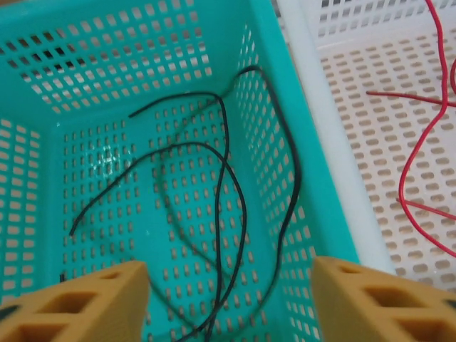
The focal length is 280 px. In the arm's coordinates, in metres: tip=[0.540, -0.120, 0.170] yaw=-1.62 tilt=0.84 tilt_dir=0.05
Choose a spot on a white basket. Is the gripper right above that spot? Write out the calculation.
White basket: at (375, 45)
Going straight down, the gripper lands at: (246, 276)
Offset right in the image ≈ 0.133 m
Offset up in the image ≈ 0.210 m
Image right, in the arm's axes = (cos(yaw), sin(yaw)) = (cos(-1.62), sin(-1.62)) = (-0.049, -0.999)
Image up, in the arm's axes = (-sin(yaw), cos(yaw)) = (0.999, -0.049)
Move = offset right × image right + offset up × image up = 0.133 × (-0.049, -0.999) + 0.210 × (0.999, -0.049) = (0.203, -0.143) m
Target = tip + move = (0.540, -0.120) + (0.203, -0.143) = (0.743, -0.263) m
Distance to move = √(0.203² + (-0.143)²) = 0.248 m
Lined up (within 0.02 m)? 0.248 ≥ 0.02, so no
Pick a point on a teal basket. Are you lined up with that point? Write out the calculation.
Teal basket: at (84, 62)
Going straight down, the gripper lands at: (246, 276)
Offset right in the image ≈ -0.139 m
Offset up in the image ≈ 0.180 m
Image right, in the arm's axes = (cos(yaw), sin(yaw)) = (cos(-1.62), sin(-1.62)) = (-0.049, -0.999)
Image up, in the arm's axes = (-sin(yaw), cos(yaw)) = (0.999, -0.049)
Move = offset right × image right + offset up × image up = -0.139 × (-0.049, -0.999) + 0.180 × (0.999, -0.049) = (0.187, 0.130) m
Target = tip + move = (0.540, -0.120) + (0.187, 0.130) = (0.727, 0.010) m
Distance to move = √(0.187² + 0.130²) = 0.228 m
Lined up (within 0.02 m)? 0.228 ≥ 0.02, so no
